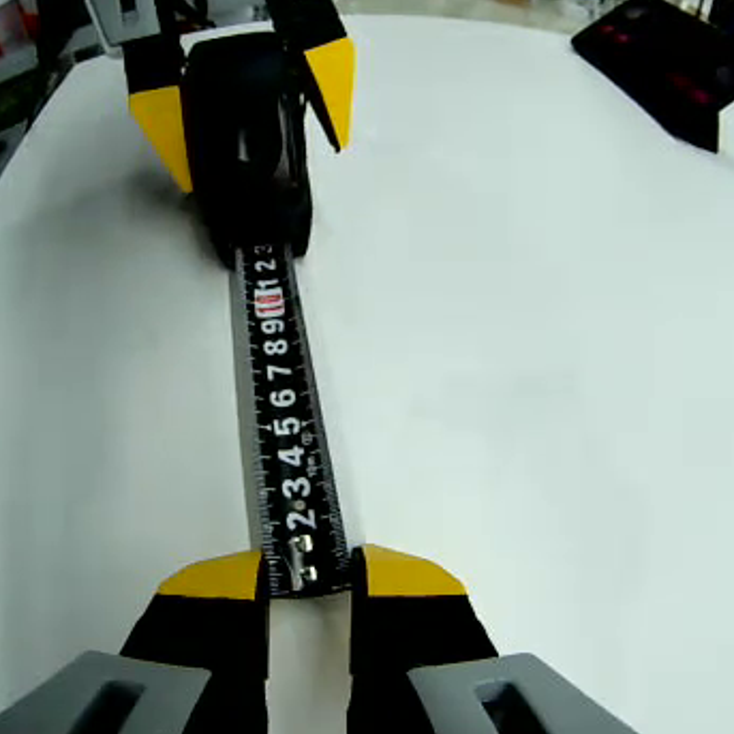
Input: What's the actual width across the tape measure at <302, 546>? In metres, please. Tell me briefly.
Output: Measured across, the tape measure at <302, 546> comes to 0.024 meters.
